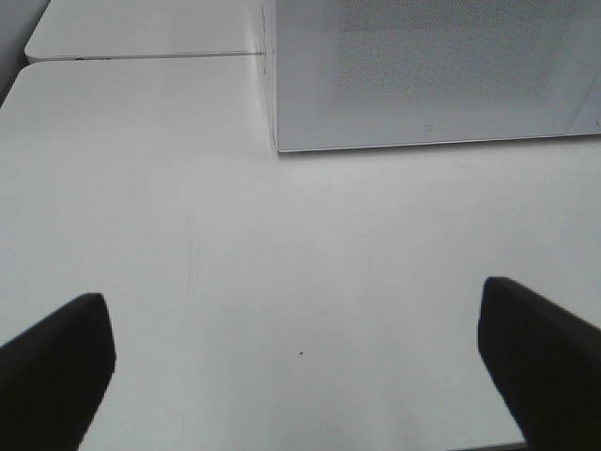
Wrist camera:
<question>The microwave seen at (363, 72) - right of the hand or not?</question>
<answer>yes</answer>
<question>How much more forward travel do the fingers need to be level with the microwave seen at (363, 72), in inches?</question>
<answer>14.9 inches ahead.</answer>
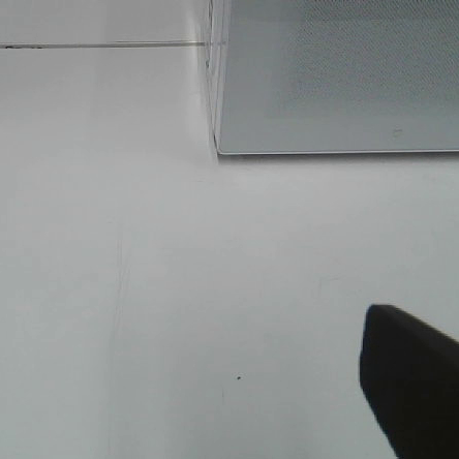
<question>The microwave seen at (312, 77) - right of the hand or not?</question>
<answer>yes</answer>
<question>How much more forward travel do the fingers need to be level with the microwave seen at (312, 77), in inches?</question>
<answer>14.9 inches ahead.</answer>
